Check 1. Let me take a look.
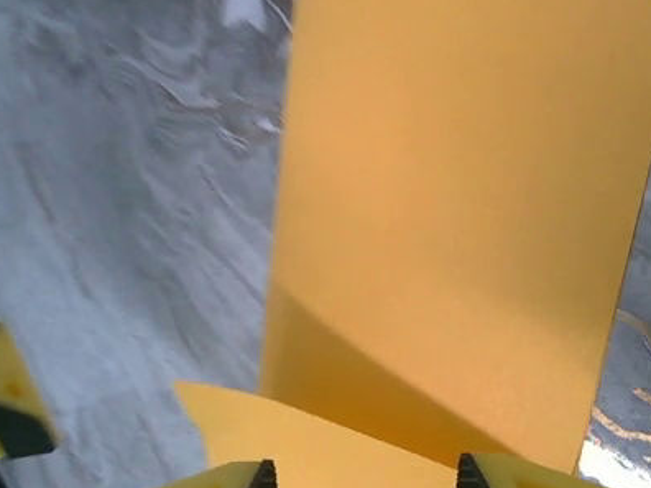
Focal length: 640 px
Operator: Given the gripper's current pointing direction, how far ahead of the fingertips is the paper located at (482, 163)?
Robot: Still 5.2 cm.
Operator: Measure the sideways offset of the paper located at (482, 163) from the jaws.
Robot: My estimate is 2.3 cm right.
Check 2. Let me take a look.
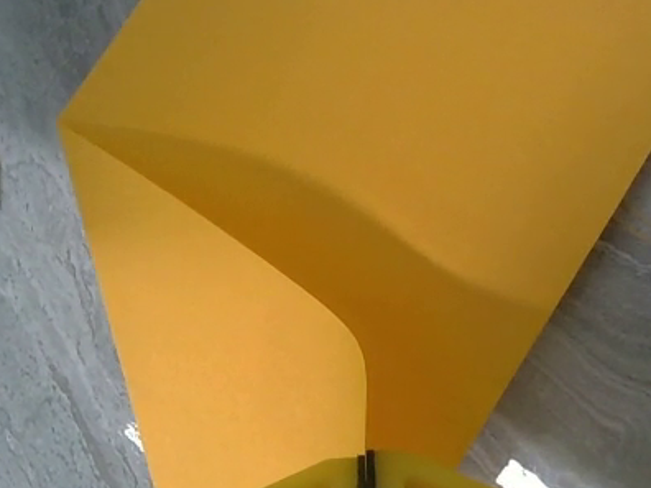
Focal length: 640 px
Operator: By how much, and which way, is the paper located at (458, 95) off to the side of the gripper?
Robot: It's 1.6 cm right.
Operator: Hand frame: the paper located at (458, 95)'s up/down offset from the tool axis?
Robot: 4.7 cm up relative to the gripper axis.
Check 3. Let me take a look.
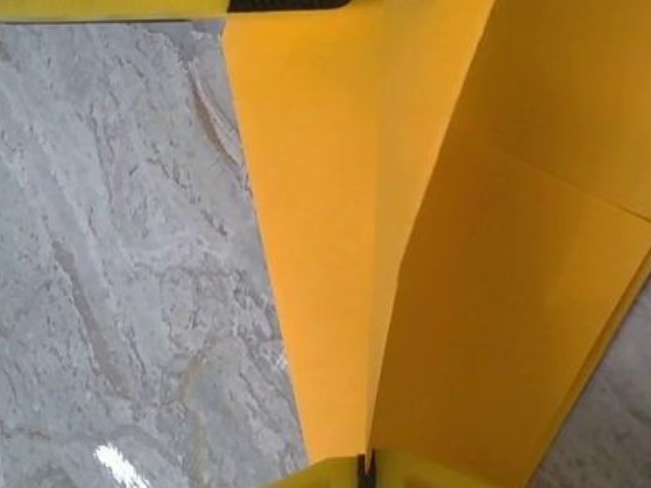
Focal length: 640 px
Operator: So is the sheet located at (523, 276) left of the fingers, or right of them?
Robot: Right, judging by the image.
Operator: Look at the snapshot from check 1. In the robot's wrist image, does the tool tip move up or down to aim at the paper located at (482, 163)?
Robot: Camera frame says up.
